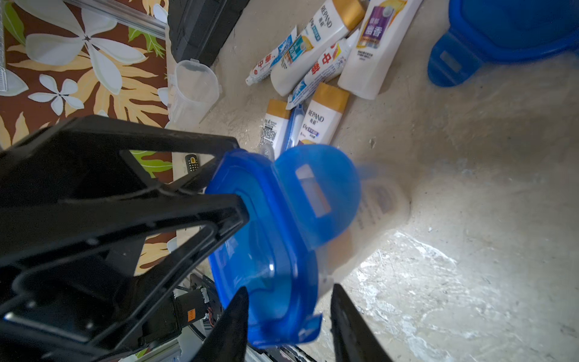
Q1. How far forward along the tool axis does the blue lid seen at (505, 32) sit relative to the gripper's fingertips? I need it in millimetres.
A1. Looks like 89 millimetres.

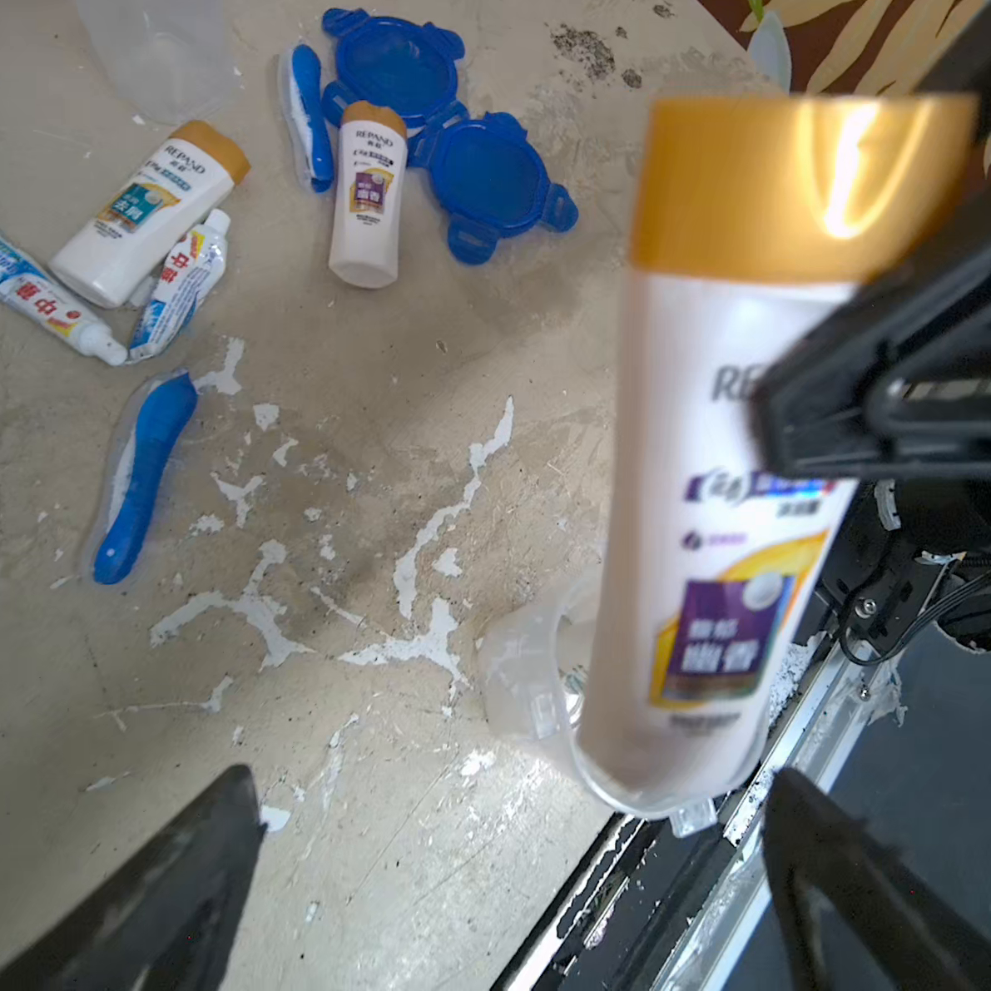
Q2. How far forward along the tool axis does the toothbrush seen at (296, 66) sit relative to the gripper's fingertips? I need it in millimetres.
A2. Looks like 380 millimetres.

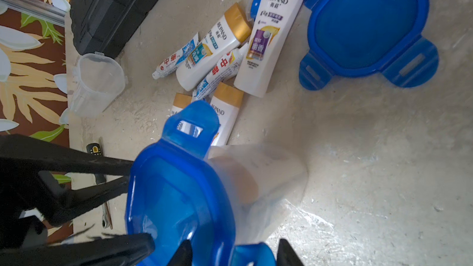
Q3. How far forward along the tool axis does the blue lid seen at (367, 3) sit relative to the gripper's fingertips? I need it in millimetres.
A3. Looks like 137 millimetres.

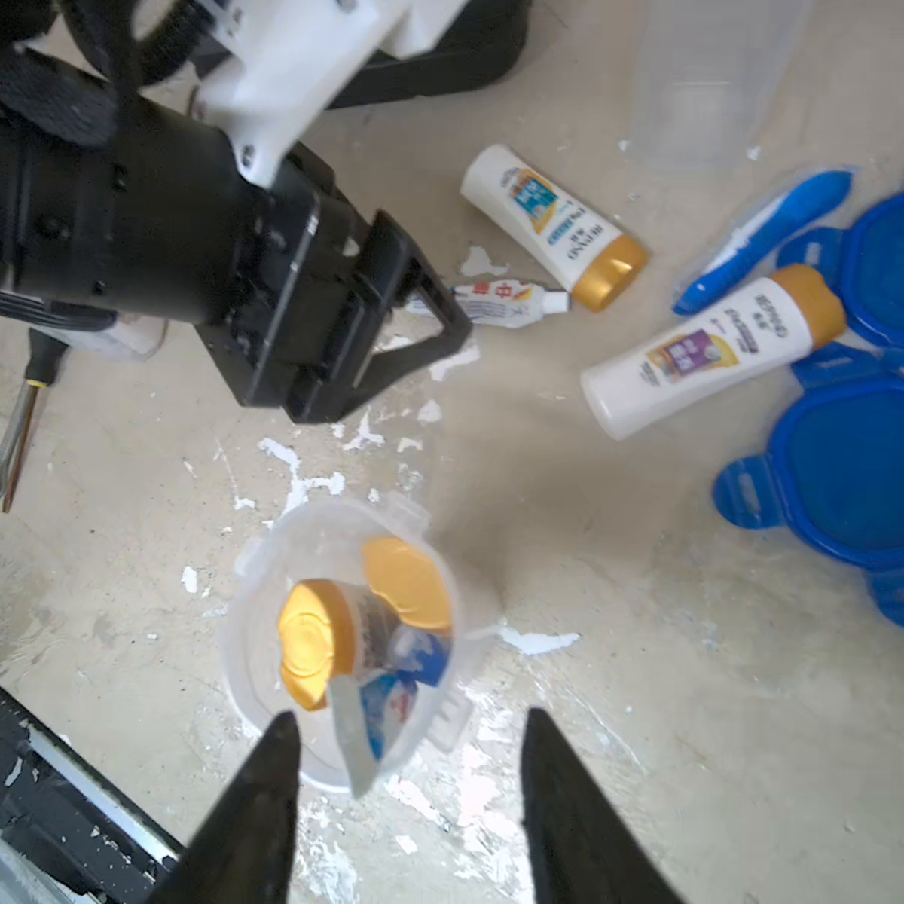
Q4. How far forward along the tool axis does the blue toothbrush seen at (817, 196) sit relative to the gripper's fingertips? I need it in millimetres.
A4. Looks like 231 millimetres.

